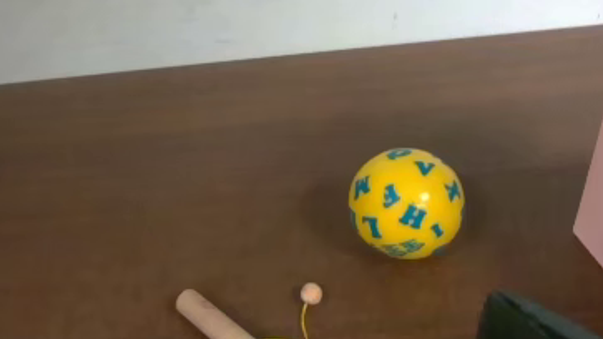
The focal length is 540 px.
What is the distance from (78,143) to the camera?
493mm

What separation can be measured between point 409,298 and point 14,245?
0.914 feet

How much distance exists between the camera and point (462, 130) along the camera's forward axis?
1.571ft

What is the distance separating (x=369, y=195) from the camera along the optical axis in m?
0.335

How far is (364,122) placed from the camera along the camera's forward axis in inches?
19.59

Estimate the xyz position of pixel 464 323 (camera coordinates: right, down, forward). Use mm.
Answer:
(87, 83, 314)

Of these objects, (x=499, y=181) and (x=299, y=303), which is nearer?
(x=299, y=303)

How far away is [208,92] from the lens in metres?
0.568

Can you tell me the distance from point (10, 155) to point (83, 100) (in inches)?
4.40

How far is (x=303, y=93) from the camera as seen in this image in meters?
0.552

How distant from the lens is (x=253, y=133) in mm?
491

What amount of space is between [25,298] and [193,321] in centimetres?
12.0

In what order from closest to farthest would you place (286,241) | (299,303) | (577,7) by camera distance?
(299,303)
(286,241)
(577,7)

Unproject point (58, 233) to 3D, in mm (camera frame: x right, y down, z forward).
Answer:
(-182, 48, 388)

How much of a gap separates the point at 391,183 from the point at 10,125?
41.1 centimetres

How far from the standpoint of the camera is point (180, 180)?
1.434ft

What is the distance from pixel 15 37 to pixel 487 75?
0.525 m

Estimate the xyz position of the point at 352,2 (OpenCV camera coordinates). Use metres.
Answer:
(0.057, -0.189, 0.612)

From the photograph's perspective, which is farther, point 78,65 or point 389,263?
point 78,65

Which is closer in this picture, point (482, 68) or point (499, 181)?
point (499, 181)

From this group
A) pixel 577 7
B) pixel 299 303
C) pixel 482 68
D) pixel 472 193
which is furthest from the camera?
pixel 577 7

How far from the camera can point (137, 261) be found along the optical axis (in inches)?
14.27

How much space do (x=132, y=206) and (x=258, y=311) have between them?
0.481 ft
